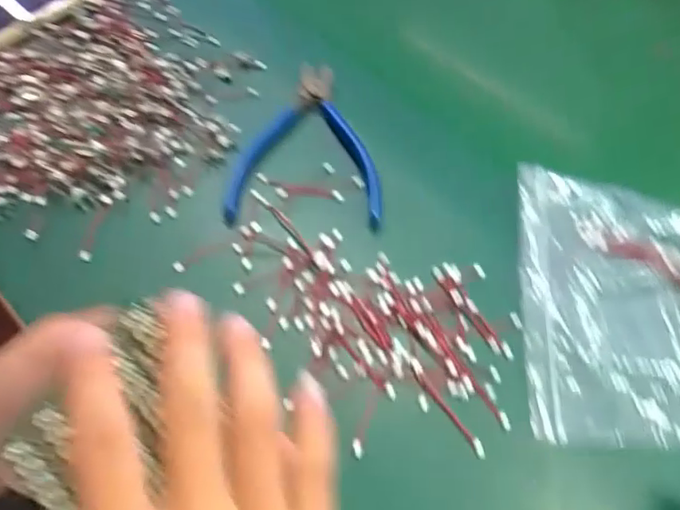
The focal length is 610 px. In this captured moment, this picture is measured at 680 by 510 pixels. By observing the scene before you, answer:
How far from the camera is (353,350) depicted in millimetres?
360

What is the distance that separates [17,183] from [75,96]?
8.0 centimetres

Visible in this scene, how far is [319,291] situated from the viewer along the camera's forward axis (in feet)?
1.236

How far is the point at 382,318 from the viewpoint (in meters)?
0.369

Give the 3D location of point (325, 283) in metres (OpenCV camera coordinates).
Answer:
(-0.008, 0.016, 0.379)

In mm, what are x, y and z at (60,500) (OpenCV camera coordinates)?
(-108, 94, 251)

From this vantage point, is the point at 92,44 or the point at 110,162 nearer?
the point at 110,162

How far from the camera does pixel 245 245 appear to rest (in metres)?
0.393

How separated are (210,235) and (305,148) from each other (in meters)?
0.091

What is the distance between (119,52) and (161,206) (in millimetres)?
151

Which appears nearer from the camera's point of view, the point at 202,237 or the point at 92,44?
the point at 202,237

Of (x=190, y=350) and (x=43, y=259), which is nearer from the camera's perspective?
(x=190, y=350)

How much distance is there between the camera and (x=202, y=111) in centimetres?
44.0

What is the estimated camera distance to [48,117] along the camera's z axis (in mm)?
437

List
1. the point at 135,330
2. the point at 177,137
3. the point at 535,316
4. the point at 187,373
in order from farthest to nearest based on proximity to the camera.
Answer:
the point at 177,137 > the point at 535,316 > the point at 135,330 > the point at 187,373

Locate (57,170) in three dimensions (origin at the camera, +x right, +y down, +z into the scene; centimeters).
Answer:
(-18.7, -5.7, 40.5)

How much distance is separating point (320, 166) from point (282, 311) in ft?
0.364

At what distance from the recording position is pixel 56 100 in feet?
1.447

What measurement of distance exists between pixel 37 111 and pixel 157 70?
90 mm

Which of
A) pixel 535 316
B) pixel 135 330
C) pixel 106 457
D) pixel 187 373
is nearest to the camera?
pixel 106 457

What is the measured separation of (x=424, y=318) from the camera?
0.366 m

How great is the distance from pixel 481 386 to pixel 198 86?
0.296 metres

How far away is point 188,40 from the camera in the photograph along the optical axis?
0.478m
